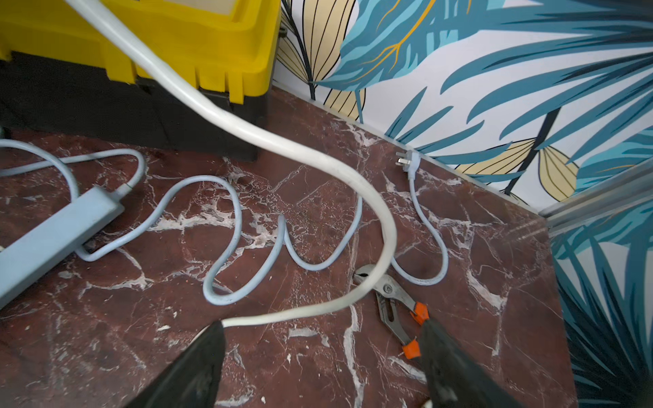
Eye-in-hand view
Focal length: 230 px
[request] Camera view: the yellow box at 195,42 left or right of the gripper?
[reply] Left
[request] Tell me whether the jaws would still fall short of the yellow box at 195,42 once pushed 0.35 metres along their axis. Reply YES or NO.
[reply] NO
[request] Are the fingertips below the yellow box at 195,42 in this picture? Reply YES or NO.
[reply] YES
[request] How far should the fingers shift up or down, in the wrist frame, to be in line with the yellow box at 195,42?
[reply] Up by 0.115 metres
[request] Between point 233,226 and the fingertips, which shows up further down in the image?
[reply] The fingertips
